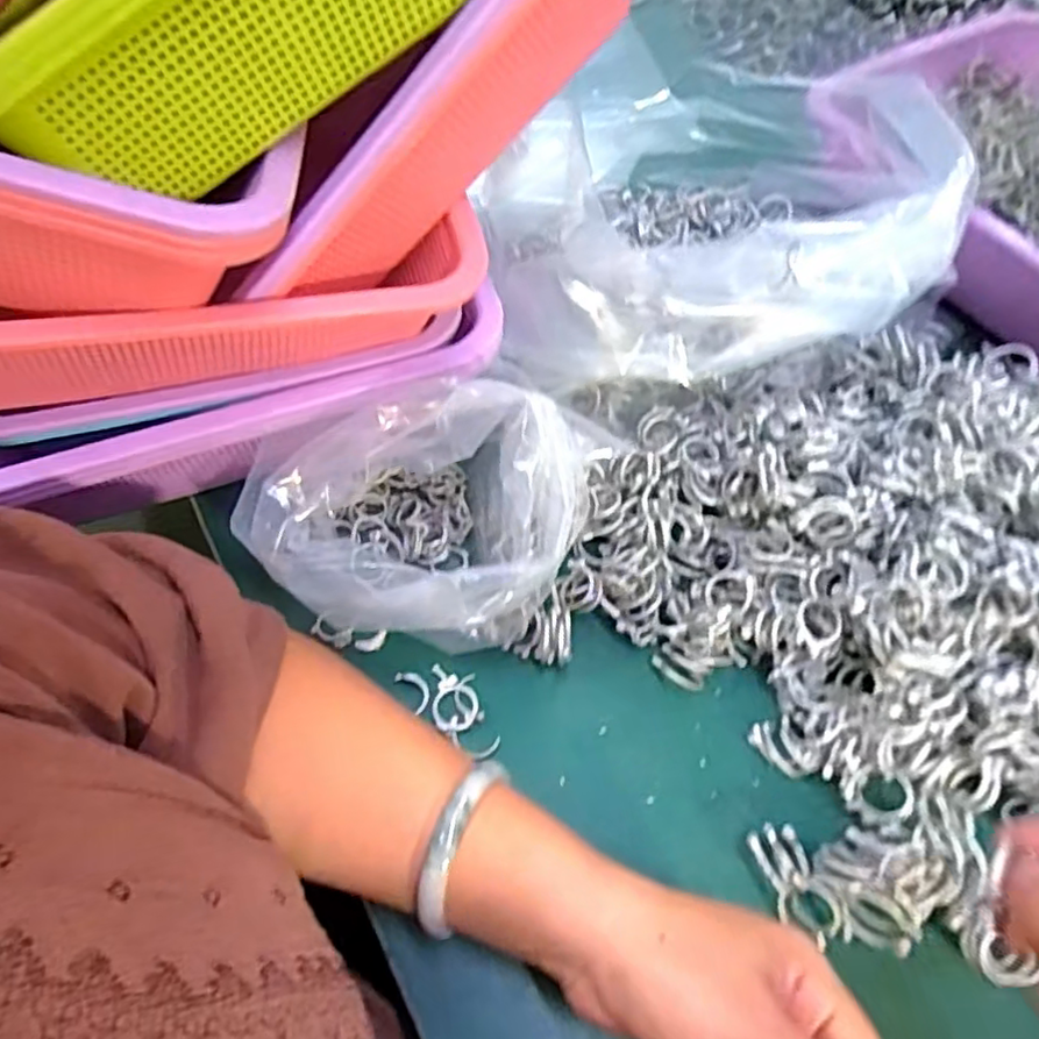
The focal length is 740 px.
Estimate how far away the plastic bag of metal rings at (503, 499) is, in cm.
36.8
